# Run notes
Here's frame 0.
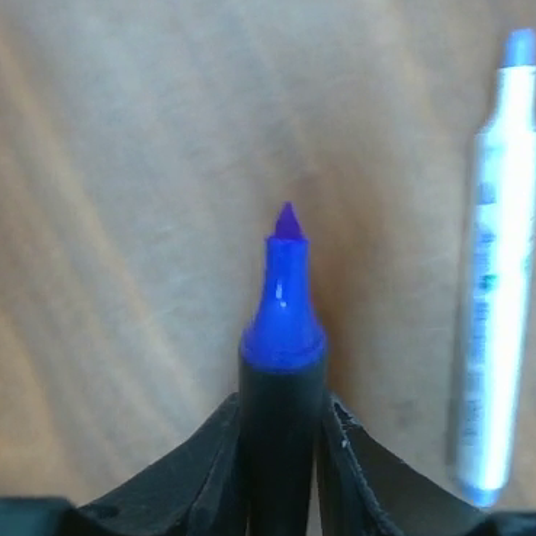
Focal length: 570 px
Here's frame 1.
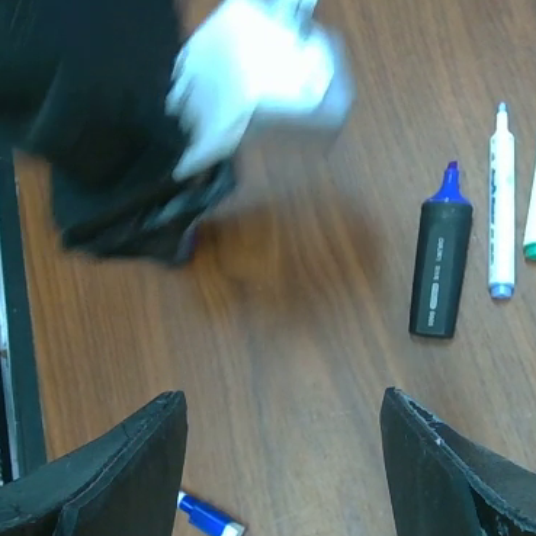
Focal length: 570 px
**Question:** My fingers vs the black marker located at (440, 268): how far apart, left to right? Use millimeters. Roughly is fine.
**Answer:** Right by 83mm

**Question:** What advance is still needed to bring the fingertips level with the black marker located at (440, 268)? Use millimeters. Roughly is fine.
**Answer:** ~141mm

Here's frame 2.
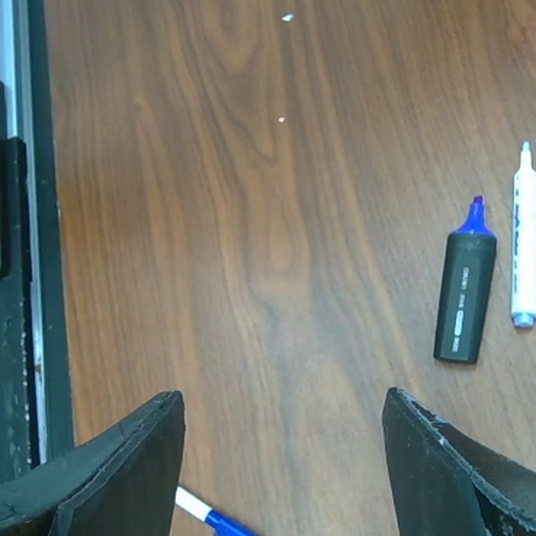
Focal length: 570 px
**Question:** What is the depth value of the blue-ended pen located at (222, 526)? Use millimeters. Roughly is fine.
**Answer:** ~336mm

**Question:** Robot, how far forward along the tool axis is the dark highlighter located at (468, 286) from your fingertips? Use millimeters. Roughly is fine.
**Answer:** ~143mm

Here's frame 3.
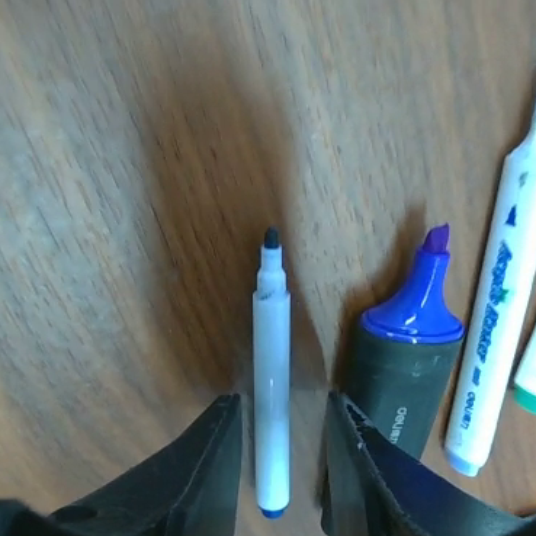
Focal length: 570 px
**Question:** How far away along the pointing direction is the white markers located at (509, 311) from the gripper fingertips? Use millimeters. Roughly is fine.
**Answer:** ~16mm

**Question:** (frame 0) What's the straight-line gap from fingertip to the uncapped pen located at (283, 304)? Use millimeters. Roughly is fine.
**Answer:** ~50mm

